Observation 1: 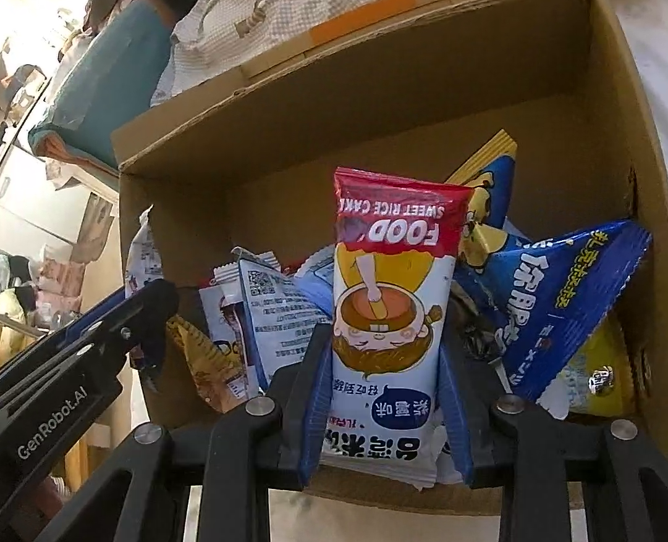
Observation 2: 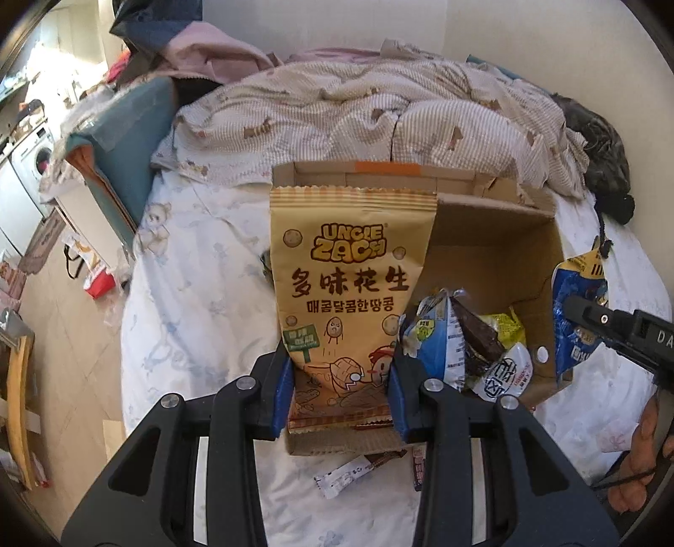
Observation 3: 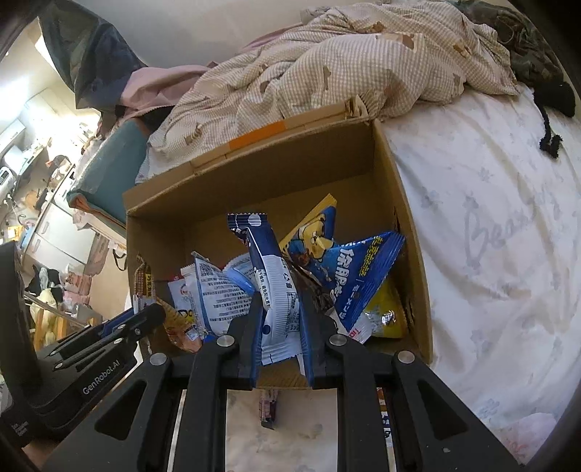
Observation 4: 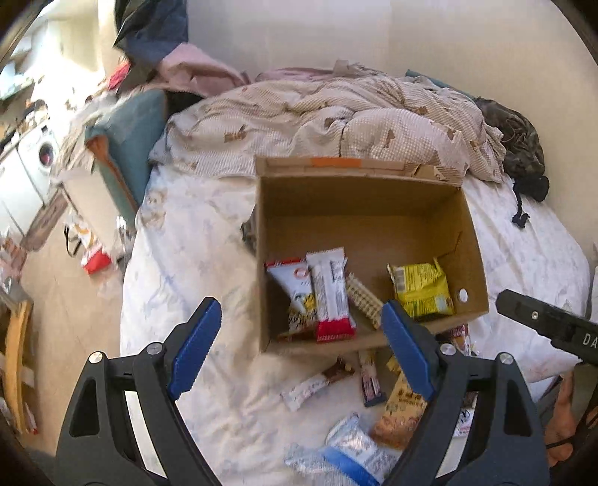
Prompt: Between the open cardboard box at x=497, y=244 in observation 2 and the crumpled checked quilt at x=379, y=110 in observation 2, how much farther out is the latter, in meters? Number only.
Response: 0.145

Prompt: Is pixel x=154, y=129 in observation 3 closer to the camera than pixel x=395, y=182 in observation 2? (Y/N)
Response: N

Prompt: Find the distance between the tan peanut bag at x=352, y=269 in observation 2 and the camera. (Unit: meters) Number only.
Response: 0.082

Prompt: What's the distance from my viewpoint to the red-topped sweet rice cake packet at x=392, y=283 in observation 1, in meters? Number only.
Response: 0.105

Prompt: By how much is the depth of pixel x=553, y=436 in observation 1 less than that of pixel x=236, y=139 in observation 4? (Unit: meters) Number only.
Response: 0.497

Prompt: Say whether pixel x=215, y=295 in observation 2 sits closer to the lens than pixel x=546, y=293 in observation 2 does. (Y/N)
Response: N

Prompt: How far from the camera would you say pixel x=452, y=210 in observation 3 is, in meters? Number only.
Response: 0.208

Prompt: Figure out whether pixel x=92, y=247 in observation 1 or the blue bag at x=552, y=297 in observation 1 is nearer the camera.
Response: blue bag at x=552, y=297 in observation 1

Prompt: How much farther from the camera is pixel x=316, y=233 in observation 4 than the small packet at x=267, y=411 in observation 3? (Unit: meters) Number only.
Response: 0.141

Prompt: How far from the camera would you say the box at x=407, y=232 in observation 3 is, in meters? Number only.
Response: 0.132

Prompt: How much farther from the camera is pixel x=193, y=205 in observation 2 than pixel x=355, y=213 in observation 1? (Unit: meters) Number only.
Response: 0.289

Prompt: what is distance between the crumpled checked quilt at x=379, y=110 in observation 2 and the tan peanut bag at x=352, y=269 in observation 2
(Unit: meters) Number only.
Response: 0.480

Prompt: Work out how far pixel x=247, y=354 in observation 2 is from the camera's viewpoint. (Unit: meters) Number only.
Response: 0.263

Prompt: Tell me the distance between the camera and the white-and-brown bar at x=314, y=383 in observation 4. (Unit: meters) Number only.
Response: 0.225

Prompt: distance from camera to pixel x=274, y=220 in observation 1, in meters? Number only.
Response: 0.277

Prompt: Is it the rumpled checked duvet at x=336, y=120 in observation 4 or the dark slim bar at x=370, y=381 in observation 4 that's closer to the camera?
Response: dark slim bar

